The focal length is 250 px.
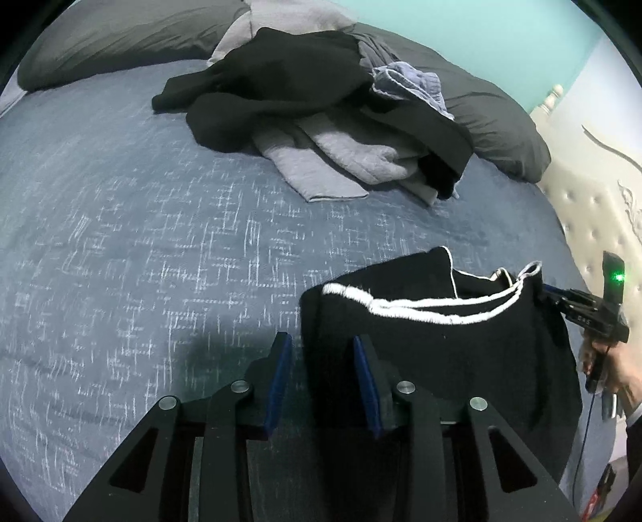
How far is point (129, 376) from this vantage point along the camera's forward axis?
91 millimetres

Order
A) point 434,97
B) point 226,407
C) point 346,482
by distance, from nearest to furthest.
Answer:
point 226,407 < point 346,482 < point 434,97

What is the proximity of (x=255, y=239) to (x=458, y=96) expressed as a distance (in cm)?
64.7

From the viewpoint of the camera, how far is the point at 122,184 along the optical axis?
5.60 inches

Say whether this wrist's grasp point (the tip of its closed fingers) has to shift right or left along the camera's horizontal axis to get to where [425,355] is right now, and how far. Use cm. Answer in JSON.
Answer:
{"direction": "right", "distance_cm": 7.0}

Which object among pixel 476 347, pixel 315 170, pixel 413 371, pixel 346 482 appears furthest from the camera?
pixel 315 170

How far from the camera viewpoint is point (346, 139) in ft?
0.753

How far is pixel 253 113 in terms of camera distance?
0.173 meters

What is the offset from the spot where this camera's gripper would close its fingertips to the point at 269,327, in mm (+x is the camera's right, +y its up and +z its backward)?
(-30, 3, -7)

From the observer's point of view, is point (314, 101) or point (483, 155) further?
point (483, 155)

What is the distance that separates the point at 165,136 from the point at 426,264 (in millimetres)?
277

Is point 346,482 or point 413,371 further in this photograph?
point 413,371

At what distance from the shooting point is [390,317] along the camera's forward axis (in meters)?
0.153

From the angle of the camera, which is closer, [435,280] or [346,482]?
[346,482]

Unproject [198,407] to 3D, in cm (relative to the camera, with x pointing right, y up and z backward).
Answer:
(-4.3, -4.6, -6.8)

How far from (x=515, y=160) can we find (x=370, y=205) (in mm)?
748

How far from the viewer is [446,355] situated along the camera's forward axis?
6.15 inches

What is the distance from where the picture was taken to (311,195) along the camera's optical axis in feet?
0.659

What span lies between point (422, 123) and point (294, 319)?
22.9cm

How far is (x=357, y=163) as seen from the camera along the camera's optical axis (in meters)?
0.228

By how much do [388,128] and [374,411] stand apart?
262 millimetres

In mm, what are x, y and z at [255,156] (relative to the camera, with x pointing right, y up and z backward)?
(-63, 109, -208)

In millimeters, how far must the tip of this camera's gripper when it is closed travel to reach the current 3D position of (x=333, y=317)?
16

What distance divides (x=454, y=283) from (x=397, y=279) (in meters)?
0.082

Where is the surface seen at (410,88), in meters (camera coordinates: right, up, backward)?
(0.105, 0.220, -0.220)

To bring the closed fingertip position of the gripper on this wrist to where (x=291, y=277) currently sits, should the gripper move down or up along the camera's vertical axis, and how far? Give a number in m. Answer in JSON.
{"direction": "up", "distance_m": 0.032}

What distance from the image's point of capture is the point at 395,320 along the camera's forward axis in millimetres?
153
